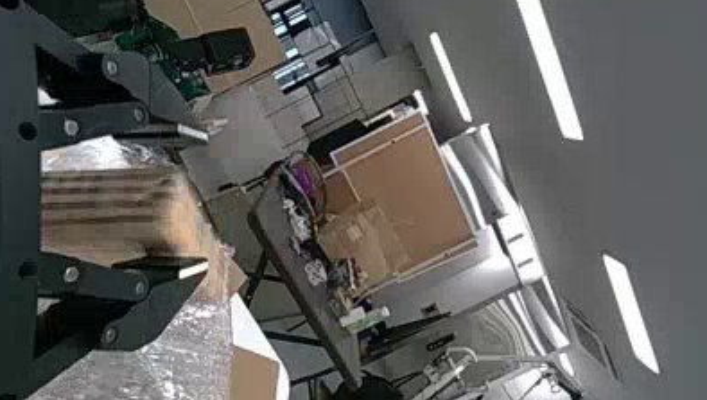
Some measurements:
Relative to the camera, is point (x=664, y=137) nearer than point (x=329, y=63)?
yes
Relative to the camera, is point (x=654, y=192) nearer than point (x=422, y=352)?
yes
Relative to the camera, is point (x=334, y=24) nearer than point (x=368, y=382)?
no
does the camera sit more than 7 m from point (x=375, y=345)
no
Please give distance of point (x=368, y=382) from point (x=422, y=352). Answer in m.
Measured in 3D, the distance from point (x=368, y=382) to point (x=422, y=352) is 2.89 m.
